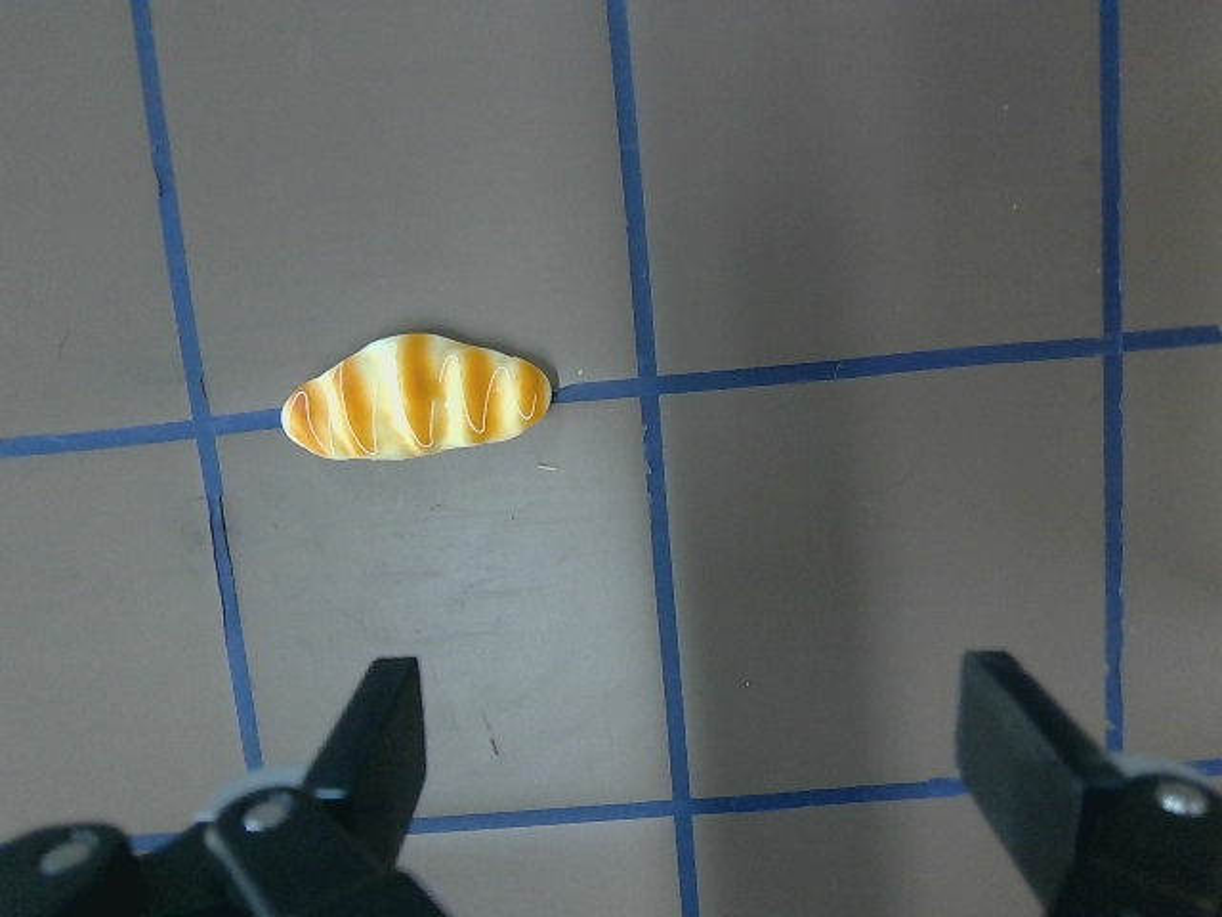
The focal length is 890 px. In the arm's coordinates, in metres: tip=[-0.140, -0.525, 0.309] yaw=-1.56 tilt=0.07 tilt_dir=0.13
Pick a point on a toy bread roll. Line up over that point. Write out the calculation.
Toy bread roll: at (413, 396)
Where the gripper would land: (667, 447)
Offset right in the picture ≈ -0.126 m
Offset up in the picture ≈ 0.031 m
Picture right, in the arm's axes = (cos(yaw), sin(yaw)) = (cos(-1.56), sin(-1.56)) = (0.011, -1.000)
Picture up, in the arm's axes = (-sin(yaw), cos(yaw)) = (1.000, 0.011)
Move = offset right × picture right + offset up × picture up = -0.126 × (0.011, -1.000) + 0.031 × (1.000, 0.011) = (0.030, 0.126) m
Goal = tip + move = (-0.140, -0.525) + (0.030, 0.126) = (-0.110, -0.399) m
Distance to move = √(0.030² + 0.126²) = 0.130 m
Already lined up (within 0.02 m)? 0.130 ≥ 0.02, so no
